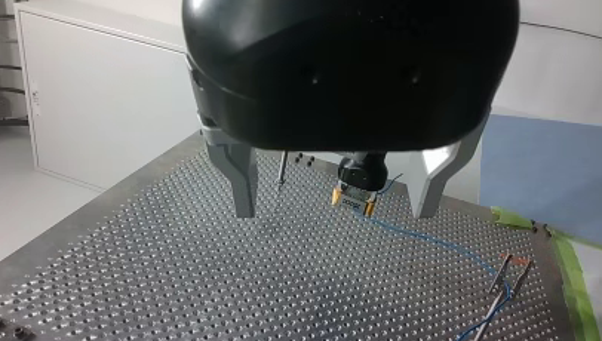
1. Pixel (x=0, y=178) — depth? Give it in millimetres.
1919 millimetres
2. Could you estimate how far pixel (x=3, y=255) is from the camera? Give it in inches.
60.4 inches
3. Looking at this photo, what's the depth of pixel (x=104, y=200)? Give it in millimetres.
763 millimetres
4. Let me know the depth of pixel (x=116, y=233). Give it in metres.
0.696 metres
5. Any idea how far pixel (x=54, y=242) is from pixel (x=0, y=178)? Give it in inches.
61.6 inches
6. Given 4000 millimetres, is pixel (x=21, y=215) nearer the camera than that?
Yes
